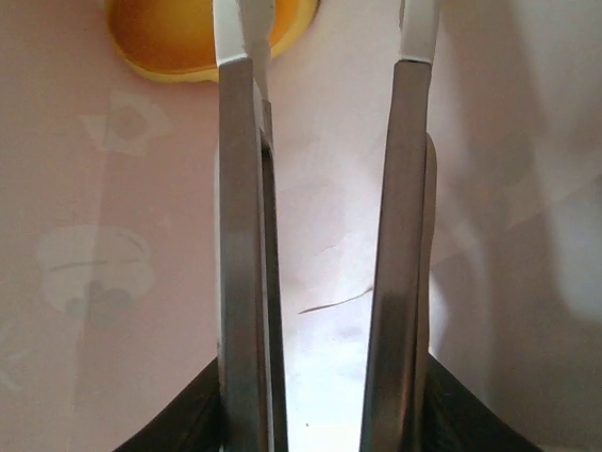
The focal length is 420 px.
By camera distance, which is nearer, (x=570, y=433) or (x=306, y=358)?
(x=570, y=433)

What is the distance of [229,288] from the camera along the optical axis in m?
0.083

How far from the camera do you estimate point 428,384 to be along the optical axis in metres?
0.080

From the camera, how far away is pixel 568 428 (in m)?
0.144

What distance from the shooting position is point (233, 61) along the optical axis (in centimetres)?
9.6

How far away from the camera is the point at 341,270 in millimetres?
223

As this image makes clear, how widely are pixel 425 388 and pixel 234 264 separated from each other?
1.79 inches

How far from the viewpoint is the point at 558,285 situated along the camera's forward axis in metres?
0.141

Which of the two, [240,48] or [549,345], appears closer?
[240,48]

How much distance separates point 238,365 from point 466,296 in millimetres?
121

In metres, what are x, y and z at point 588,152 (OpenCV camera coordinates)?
(0.092, -0.023, 0.129)

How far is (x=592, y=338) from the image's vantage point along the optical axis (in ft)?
0.443

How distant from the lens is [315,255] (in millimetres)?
239

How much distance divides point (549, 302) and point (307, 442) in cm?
19.2

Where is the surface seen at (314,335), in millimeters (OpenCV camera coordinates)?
(8, 66, 251)

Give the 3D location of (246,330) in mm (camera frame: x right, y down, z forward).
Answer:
(-11, 20, 81)

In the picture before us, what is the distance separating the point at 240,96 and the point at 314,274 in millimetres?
161

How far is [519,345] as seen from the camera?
0.155 metres

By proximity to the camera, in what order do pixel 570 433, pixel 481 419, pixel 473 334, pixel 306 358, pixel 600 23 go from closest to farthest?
pixel 481 419
pixel 600 23
pixel 570 433
pixel 473 334
pixel 306 358

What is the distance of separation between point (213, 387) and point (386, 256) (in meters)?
0.042

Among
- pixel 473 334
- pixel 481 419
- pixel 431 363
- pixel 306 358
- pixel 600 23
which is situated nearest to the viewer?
pixel 481 419

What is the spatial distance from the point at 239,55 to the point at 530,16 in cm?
10.4

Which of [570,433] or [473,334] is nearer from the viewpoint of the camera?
[570,433]
